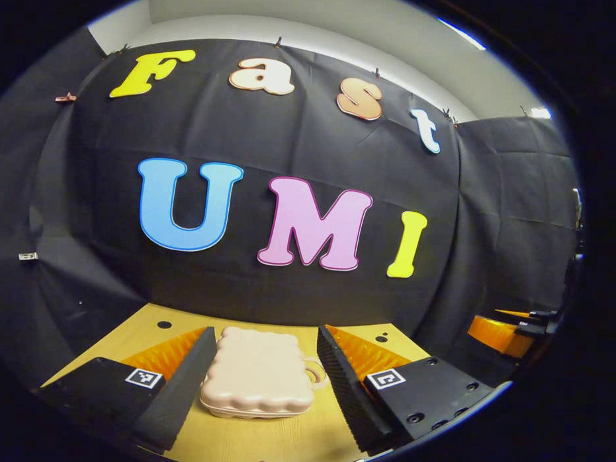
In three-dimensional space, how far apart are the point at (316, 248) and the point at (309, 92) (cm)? approx. 64.5 cm
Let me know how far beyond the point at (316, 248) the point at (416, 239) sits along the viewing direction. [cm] approx. 12.7 cm
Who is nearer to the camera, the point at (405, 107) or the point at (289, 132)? the point at (289, 132)
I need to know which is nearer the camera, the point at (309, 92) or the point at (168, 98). the point at (168, 98)
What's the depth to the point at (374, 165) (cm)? approx. 73.1 cm
